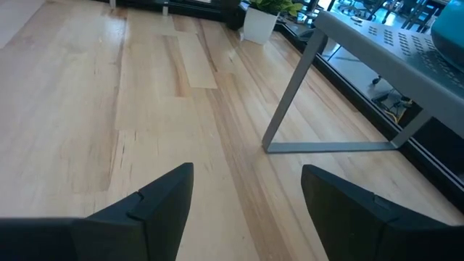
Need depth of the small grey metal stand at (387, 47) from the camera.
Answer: Estimated at 13.9 centimetres.
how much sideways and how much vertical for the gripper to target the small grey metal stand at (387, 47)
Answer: Just 8.2 centimetres to the right and 5.4 centimetres up.
